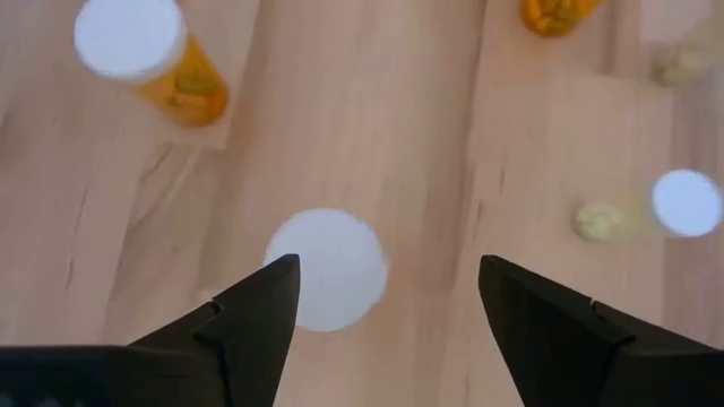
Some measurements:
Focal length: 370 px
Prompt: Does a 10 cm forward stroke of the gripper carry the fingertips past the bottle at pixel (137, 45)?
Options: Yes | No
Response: Yes

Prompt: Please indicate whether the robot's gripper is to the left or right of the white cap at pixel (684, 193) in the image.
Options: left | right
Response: left

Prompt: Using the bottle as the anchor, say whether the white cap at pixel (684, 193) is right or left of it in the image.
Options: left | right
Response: right

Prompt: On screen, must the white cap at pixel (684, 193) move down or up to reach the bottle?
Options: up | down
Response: up

